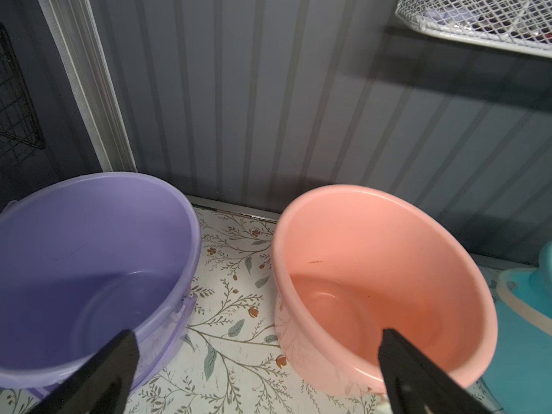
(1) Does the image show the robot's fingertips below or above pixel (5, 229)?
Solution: Below
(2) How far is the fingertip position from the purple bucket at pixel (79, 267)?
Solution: 345 millimeters
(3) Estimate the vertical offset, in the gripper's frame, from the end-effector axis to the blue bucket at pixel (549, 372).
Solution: Down: 193 millimeters
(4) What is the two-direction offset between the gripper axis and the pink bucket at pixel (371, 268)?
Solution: Right: 174 millimeters; down: 169 millimeters
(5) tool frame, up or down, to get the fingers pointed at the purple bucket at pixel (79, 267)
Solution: Down
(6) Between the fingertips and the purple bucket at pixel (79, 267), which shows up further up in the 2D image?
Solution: The purple bucket at pixel (79, 267)
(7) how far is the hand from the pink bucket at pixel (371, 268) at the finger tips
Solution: 333 millimeters
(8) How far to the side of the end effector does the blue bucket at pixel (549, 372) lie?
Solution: Right: 322 millimeters
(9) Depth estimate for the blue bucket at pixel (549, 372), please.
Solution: 273 millimeters
